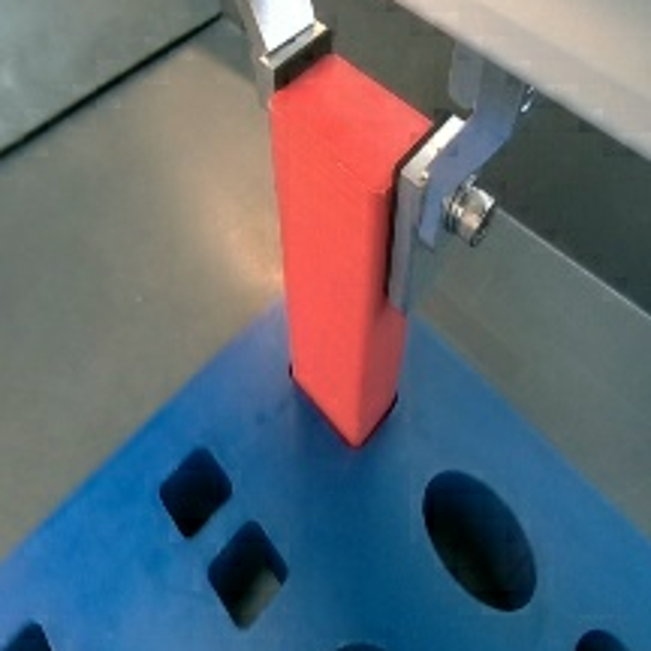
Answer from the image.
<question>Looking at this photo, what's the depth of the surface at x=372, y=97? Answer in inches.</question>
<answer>~4.8 in</answer>
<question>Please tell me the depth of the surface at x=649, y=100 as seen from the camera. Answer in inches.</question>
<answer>~2.6 in</answer>
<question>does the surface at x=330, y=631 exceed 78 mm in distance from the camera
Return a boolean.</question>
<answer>true</answer>
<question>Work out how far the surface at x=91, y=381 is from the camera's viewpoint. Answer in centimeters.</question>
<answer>~26.3 cm</answer>
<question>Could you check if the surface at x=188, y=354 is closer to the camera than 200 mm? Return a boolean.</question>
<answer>false</answer>
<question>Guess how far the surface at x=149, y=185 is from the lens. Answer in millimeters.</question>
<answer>~337 mm</answer>
